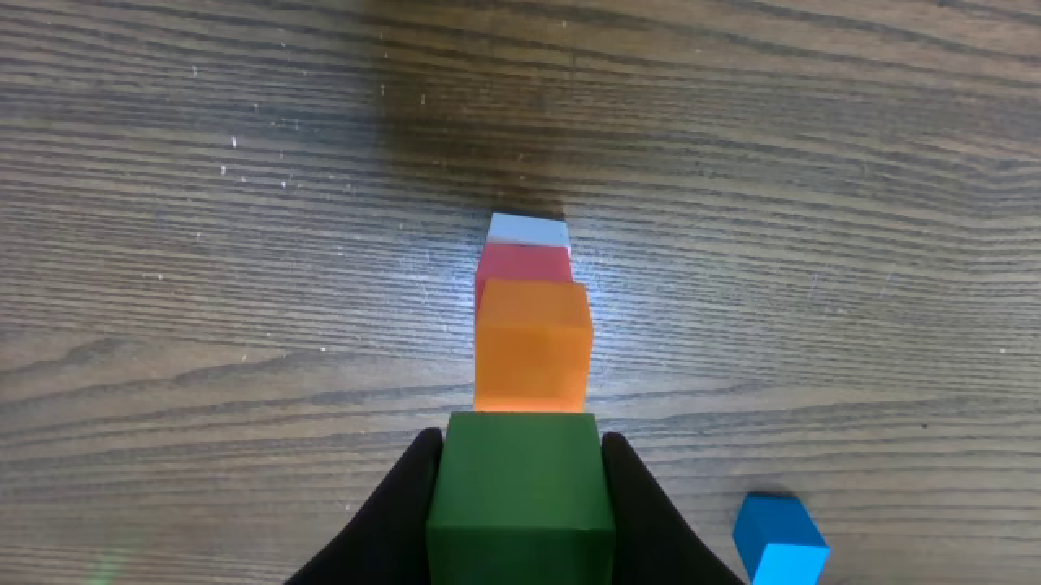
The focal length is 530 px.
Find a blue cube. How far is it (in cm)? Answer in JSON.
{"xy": [778, 545], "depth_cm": 21.3}
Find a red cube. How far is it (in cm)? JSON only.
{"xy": [521, 262], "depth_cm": 15.5}
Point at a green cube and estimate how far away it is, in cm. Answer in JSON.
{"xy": [521, 498], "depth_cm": 8.2}
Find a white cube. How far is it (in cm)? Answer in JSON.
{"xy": [532, 231], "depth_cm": 17.3}
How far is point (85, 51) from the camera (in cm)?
16.7
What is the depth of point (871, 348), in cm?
20.3
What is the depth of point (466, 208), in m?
0.184
